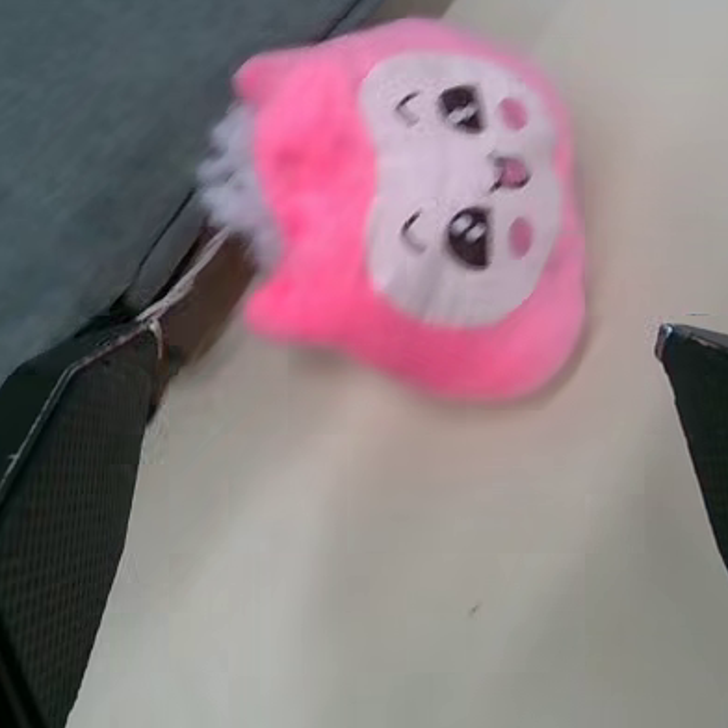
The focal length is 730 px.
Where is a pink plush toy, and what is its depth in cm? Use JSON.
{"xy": [390, 164], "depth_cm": 15.2}
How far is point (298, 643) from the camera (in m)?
0.168
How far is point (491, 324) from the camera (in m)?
0.158
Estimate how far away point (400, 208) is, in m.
0.149
